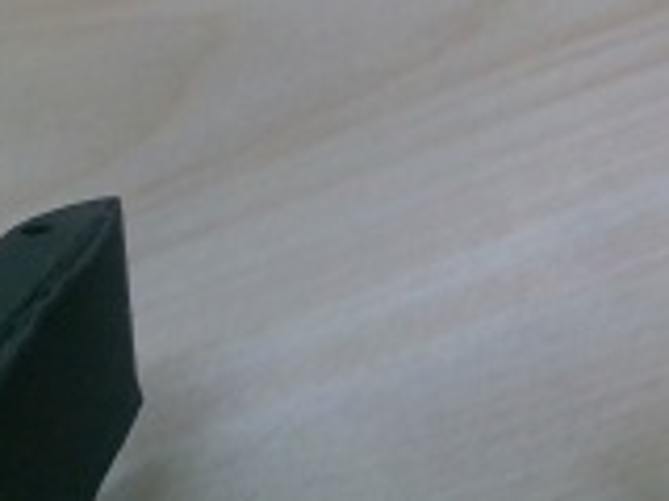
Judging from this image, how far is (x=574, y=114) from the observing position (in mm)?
143

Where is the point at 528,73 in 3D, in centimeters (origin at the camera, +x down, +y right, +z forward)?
(-2.9, 3.2, 14.7)

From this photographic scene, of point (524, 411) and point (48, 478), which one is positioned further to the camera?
point (524, 411)

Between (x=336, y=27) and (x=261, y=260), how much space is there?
0.04 m

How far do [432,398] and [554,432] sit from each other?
1.7 centimetres

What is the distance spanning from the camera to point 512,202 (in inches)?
5.37

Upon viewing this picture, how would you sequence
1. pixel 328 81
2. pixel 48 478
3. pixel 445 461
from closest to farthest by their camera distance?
pixel 48 478
pixel 445 461
pixel 328 81

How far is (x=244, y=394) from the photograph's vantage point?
0.12m

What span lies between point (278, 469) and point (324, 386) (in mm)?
13

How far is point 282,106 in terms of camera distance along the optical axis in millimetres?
142

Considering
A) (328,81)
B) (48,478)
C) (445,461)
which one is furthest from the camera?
(328,81)

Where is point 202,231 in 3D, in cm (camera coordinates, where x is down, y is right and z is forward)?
(-0.3, -1.9, 13.3)

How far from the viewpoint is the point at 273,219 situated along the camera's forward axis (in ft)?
0.44

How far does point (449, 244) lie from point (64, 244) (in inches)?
2.53

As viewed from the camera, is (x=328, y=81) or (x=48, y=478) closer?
(x=48, y=478)

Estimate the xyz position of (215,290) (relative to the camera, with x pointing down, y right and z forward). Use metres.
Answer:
(0.005, -0.017, 0.129)

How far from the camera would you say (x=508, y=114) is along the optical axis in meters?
0.14

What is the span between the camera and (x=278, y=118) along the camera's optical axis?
0.463 ft

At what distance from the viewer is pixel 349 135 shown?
0.14 meters

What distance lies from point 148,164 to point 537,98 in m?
0.06

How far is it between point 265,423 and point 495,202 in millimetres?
47

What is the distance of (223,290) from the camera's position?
0.13m

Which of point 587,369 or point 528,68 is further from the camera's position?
point 528,68
